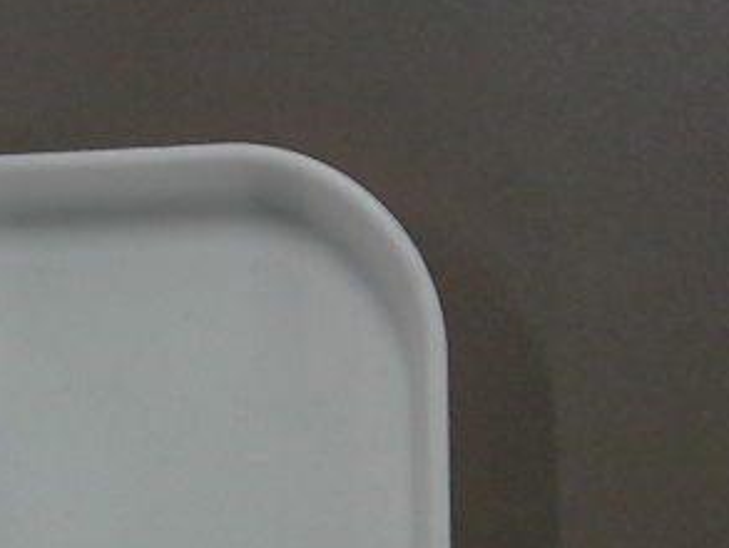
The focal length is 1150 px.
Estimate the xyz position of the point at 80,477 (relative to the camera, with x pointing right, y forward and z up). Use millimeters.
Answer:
(-47, 188, -34)

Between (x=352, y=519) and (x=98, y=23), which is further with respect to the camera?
(x=98, y=23)

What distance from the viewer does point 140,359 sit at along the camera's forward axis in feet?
0.622

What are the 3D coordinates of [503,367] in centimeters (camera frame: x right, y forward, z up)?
(2.3, 19.0, -1.5)

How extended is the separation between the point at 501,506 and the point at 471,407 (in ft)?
0.056

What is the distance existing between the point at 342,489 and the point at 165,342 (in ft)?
0.125

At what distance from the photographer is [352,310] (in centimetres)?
18.7

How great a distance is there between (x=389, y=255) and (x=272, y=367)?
0.026 meters

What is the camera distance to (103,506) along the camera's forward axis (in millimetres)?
187

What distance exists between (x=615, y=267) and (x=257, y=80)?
0.223ft

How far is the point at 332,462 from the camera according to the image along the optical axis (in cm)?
18.4

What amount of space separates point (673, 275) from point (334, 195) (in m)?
0.056

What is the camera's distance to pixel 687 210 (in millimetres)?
188

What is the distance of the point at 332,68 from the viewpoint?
19.7cm

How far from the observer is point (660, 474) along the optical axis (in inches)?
7.34

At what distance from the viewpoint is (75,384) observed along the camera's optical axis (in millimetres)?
190

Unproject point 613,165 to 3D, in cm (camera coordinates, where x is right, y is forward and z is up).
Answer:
(4.0, 19.0, 1.7)

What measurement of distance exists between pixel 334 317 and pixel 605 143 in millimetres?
52

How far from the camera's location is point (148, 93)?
201 mm
